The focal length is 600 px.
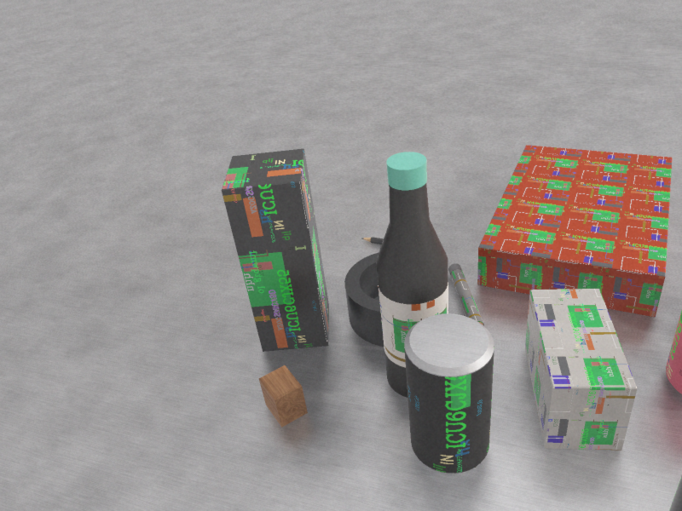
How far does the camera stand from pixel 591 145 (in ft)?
3.06

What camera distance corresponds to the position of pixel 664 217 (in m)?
0.66

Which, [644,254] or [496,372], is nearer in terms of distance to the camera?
[496,372]

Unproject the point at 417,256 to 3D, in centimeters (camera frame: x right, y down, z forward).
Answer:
(6.0, 0.1, 47.5)

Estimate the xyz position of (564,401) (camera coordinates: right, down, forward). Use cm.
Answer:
(17.4, 11.3, 46.6)

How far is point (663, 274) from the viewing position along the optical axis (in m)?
0.58

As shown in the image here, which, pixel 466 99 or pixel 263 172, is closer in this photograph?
pixel 263 172

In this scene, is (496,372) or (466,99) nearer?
(496,372)

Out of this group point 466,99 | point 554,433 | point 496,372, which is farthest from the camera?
point 466,99

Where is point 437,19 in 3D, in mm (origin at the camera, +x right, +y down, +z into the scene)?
(261, -638, 1620)

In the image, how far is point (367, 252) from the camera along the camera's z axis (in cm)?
76.3

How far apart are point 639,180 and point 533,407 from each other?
13.88 inches

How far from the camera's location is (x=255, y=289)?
23.08 inches

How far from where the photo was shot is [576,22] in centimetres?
145.7

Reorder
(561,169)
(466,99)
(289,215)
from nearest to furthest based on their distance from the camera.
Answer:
(289,215) → (561,169) → (466,99)

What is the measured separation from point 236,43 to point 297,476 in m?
1.40

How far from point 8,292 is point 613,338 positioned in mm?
715

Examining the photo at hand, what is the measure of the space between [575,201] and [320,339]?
0.34 meters

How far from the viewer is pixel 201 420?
1.862ft

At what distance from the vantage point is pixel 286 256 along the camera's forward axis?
564 millimetres

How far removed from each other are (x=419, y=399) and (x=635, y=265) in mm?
294

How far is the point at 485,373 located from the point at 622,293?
259 millimetres

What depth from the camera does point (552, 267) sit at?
0.63 metres
